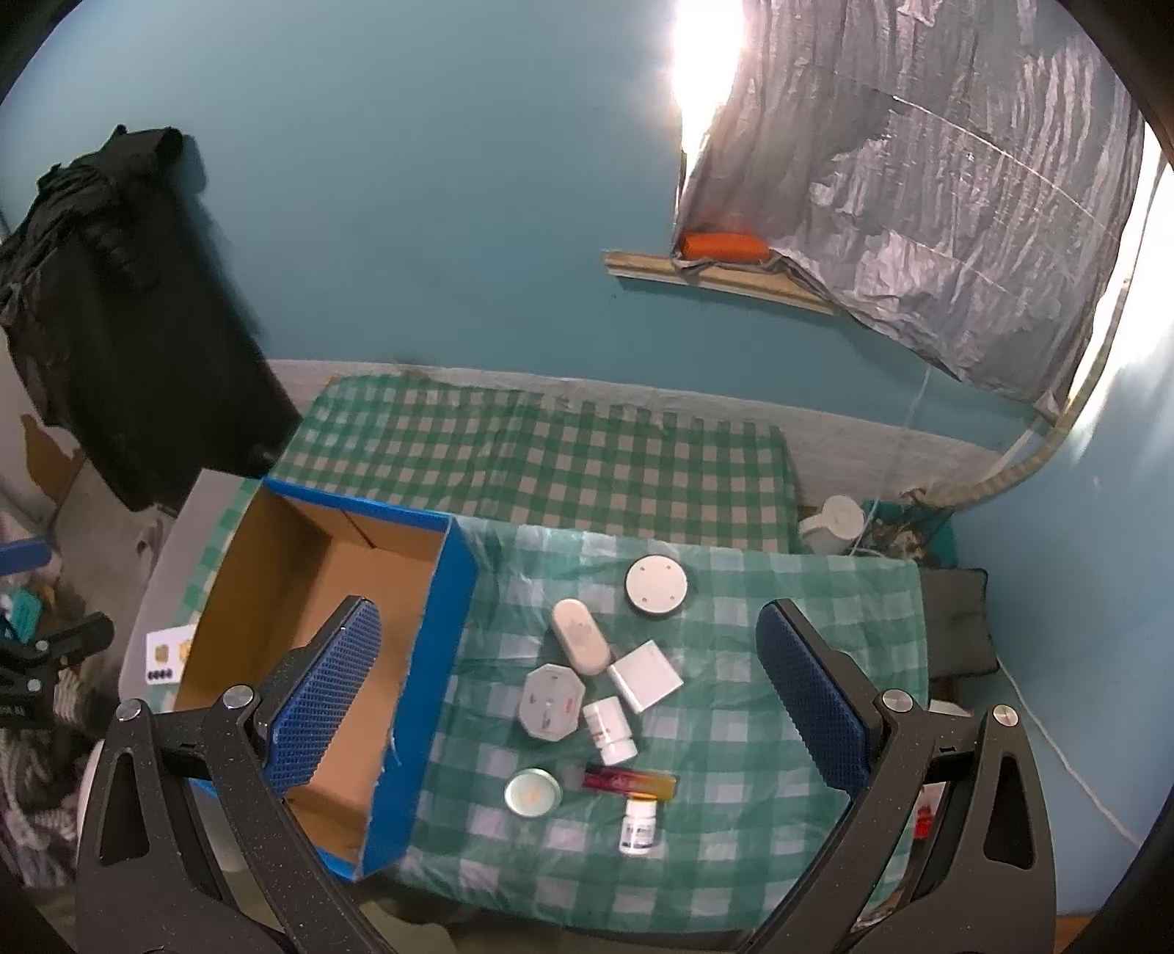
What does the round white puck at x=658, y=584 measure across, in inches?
2.3 inches.
